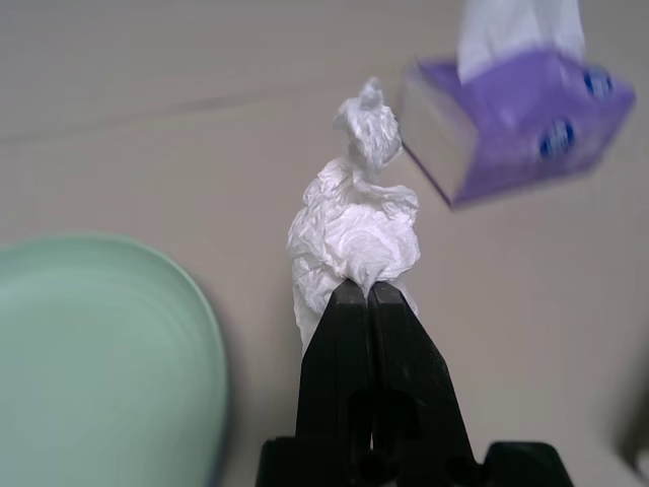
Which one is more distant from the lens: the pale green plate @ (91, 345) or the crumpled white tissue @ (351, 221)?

The pale green plate sits farther back.

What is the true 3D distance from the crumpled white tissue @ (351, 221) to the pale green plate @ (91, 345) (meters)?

Best guess: 0.144 meters.

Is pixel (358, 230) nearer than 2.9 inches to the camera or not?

no

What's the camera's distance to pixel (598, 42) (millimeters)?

Pixel (598, 42) sits about 362 millimeters away.

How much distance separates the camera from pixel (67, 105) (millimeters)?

327 millimeters or so.

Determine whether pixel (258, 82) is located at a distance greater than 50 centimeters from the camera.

no

